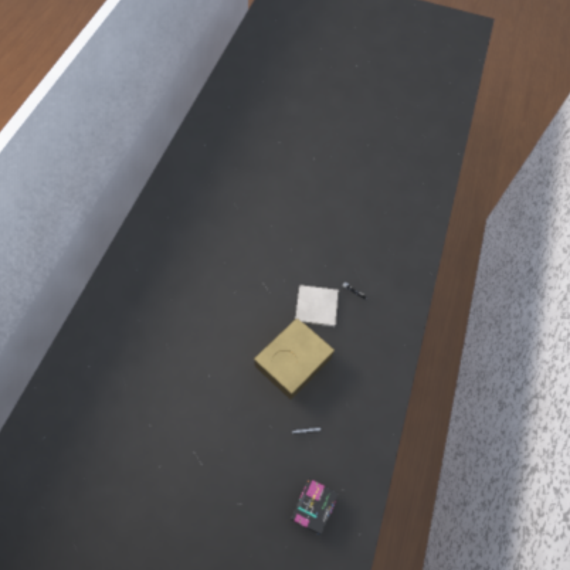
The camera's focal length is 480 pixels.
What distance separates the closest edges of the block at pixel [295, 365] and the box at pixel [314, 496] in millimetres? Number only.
135
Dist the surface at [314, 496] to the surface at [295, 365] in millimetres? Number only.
212
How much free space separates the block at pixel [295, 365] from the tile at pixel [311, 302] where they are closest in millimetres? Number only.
11
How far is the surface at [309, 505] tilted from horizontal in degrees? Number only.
0
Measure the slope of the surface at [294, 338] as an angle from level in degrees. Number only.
0
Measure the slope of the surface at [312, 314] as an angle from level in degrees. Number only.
1
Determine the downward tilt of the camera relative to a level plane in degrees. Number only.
61
